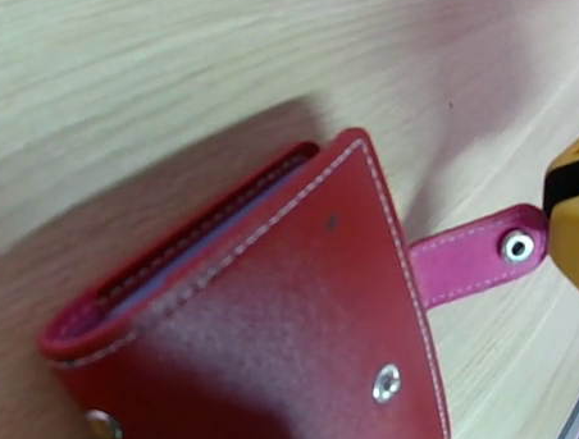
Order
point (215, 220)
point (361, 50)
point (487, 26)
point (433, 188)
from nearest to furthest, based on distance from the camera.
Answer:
point (215, 220)
point (361, 50)
point (433, 188)
point (487, 26)

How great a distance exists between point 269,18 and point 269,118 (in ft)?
0.073

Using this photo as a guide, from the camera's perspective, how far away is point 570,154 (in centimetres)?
13.8

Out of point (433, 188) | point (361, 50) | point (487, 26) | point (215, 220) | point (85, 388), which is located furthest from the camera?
point (487, 26)

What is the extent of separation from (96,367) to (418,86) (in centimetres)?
11.6

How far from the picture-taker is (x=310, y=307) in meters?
0.101

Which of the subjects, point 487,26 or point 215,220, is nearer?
point 215,220

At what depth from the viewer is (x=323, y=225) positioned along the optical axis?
0.336 feet

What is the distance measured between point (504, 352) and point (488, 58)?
114 mm

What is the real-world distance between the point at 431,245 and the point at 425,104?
0.044m

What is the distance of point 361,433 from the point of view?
0.377 ft

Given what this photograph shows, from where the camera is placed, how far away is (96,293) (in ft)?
0.283

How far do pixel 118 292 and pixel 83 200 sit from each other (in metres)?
0.017

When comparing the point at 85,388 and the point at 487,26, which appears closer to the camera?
the point at 85,388

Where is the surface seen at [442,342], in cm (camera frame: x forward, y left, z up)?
(16.5, -4.9, -3.9)

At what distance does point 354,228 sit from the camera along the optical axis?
0.108 metres

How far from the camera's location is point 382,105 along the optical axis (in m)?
0.138

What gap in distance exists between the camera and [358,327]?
111 millimetres

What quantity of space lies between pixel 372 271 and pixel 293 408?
0.108ft

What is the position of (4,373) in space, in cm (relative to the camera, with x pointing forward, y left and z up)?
(7.7, 4.6, -2.6)

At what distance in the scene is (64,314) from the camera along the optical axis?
8.2 cm

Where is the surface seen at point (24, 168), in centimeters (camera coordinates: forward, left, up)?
(7.9, 4.2, 0.8)
